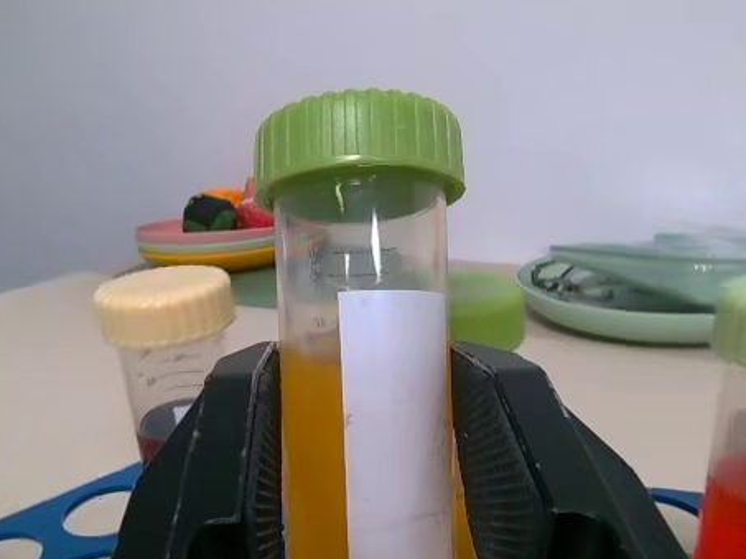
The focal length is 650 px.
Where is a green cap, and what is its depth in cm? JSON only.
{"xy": [340, 131], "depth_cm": 8.9}
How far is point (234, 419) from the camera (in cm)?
7.9
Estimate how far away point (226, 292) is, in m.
0.165
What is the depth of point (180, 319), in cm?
15.3
